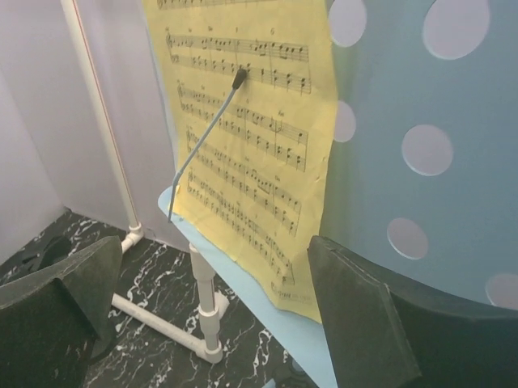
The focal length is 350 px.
<question>Which way must you shift to be aligned with the yellow sheet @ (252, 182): left or right? Use a full sentence.</question>
<answer>The side of the gripper that the yellow sheet is on is the right.</answer>
<question>The yellow sheet: still ahead of the fingertips after they advance 10 cm in the direction they face? (Y/N)</question>
<answer>N</answer>
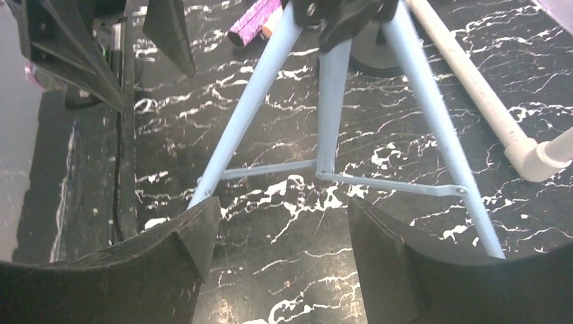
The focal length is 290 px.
<question>Which way must you shift to be aligned with the stand @ (399, 28): left or right? Use a full sentence.</question>
<answer>The side of the gripper that the stand @ (399, 28) is on is the right.</answer>
<question>The stand @ (399, 28): still ahead of the fingertips after they advance 10 cm in the direction they face? (Y/N)</question>
<answer>N</answer>
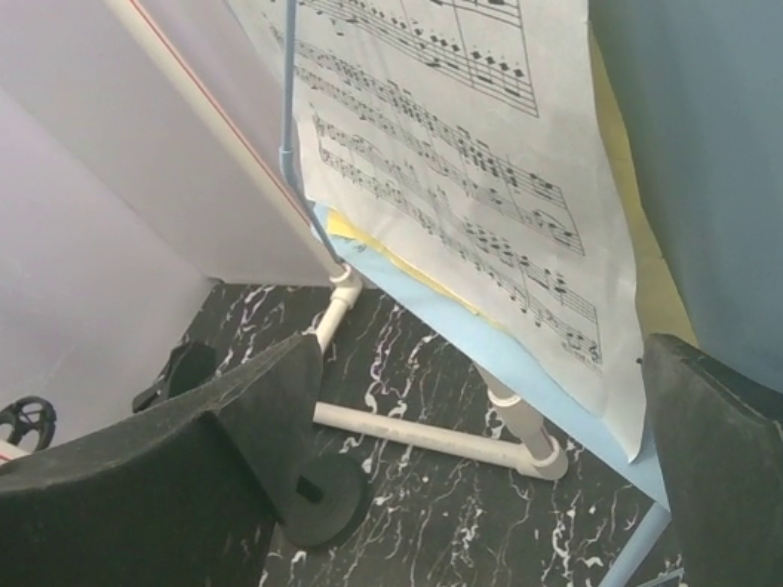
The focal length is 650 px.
<question>The white page: still ahead of the fingertips after they advance 3 cm in the direction they face? (Y/N)</question>
<answer>Y</answer>
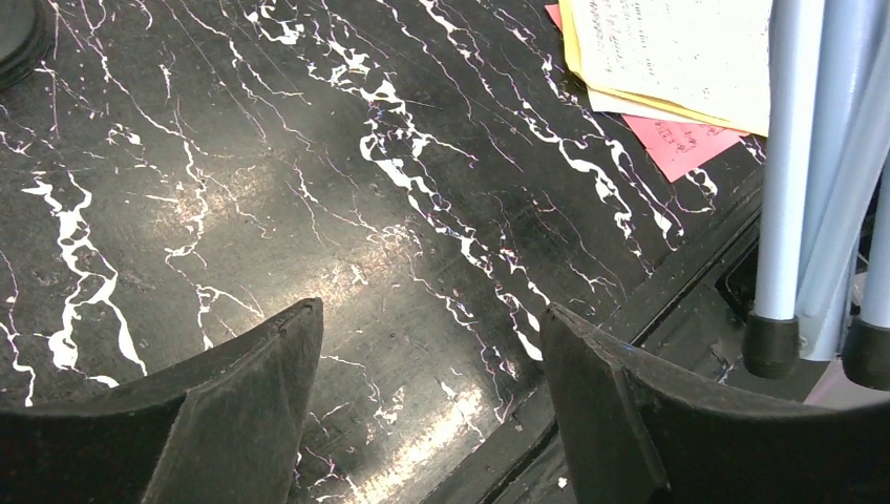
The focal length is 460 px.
<question>The black hub: still ahead of the fingertips after they advance 40 cm in the direction they face? (Y/N)</question>
<answer>N</answer>
